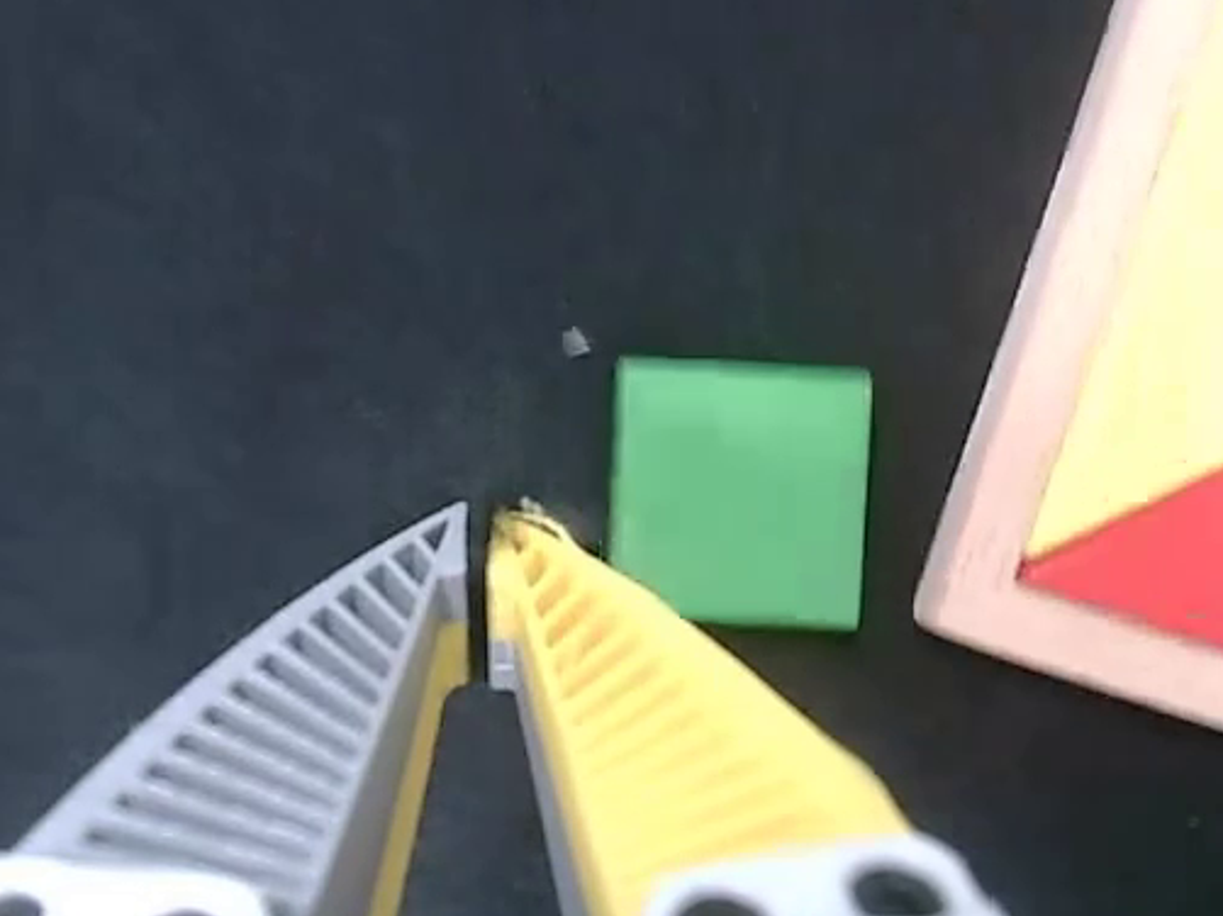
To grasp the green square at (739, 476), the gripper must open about 3.5 centimetres.
